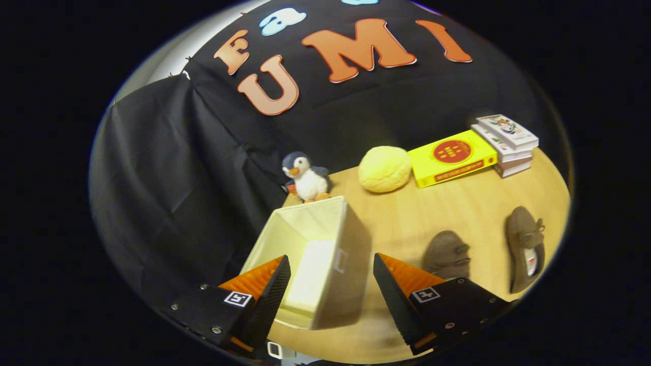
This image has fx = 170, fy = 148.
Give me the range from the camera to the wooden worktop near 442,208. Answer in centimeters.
About 34.5 cm.
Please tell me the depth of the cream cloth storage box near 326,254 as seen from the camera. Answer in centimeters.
About 39.3 cm.
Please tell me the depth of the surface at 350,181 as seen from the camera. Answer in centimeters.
About 62.8 cm.
